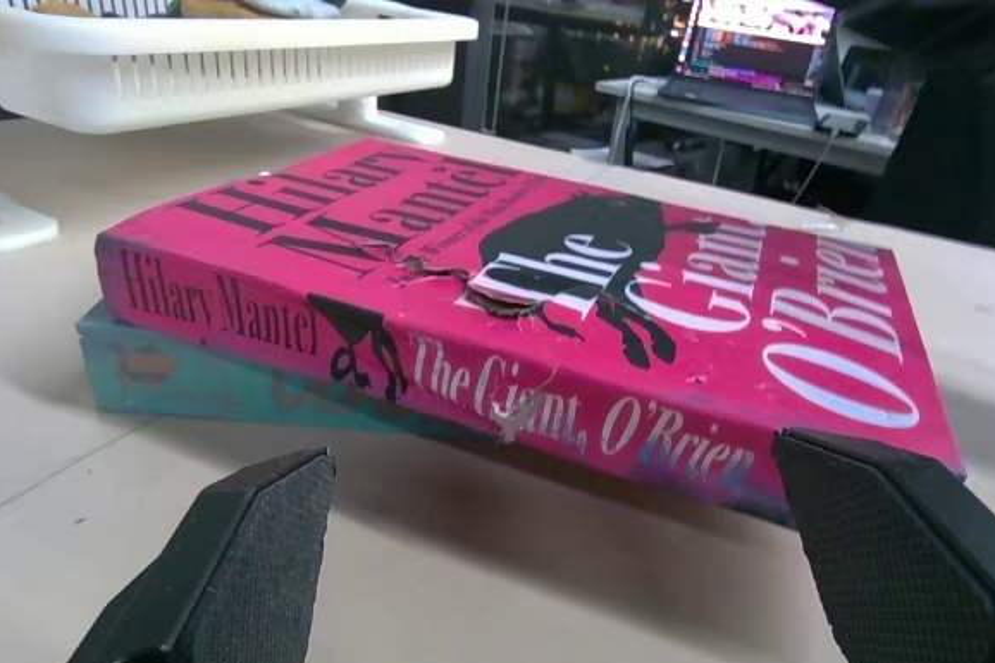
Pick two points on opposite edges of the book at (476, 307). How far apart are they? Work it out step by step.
True span ≈ 24.0 cm
Opposite edges: (112, 228), (941, 408)
Apparent span = √((941 - 112)² + (408 - 228)²) = 848 px
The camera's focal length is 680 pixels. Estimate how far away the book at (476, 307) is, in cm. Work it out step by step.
Distance from the camera = focal length × true span / apparent span = 680 × 24.0 / 848 = 19.2 cm
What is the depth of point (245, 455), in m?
0.214
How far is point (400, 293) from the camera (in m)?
0.189
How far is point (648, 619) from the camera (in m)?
0.178
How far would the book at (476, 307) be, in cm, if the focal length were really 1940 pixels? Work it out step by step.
Distance from the camera = focal length × true span / apparent span = 1940 × 24.0 / 848 = 54.9 cm
